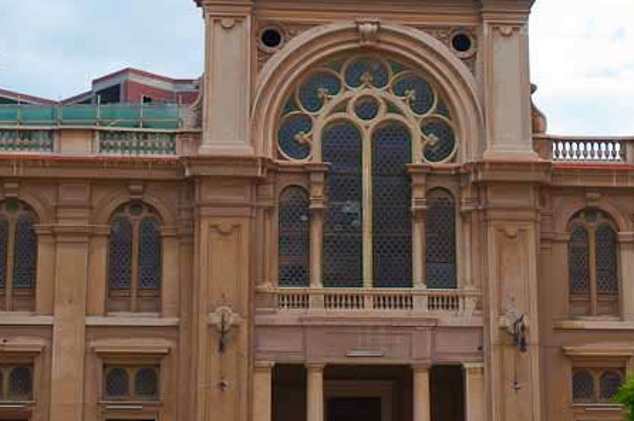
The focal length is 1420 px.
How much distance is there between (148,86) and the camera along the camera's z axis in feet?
230

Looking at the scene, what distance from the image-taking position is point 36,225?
34727mm

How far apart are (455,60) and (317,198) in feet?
16.5

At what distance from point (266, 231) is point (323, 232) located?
143 cm

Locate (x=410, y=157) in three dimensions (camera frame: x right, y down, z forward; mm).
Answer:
(2331, -1335, 35519)

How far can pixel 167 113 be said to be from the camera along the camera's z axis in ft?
188

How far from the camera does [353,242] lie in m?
35.1

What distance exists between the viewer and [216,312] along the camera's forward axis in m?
33.3

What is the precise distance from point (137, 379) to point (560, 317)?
10.5 m

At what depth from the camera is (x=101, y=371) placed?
34.1m

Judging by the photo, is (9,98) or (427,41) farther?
(9,98)

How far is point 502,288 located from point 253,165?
21.8 feet

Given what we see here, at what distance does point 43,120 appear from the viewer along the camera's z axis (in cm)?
5531

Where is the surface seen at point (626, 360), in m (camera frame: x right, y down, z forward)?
(7.64, 3.71, 35.09)

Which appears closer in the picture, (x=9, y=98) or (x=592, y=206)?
(x=592, y=206)

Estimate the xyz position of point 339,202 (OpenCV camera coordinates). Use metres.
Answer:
(0.55, -0.19, 35.25)

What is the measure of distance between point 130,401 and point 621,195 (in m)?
13.2

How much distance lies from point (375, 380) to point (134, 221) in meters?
7.26

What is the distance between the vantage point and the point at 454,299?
34.4 meters

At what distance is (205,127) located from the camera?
34.7 m
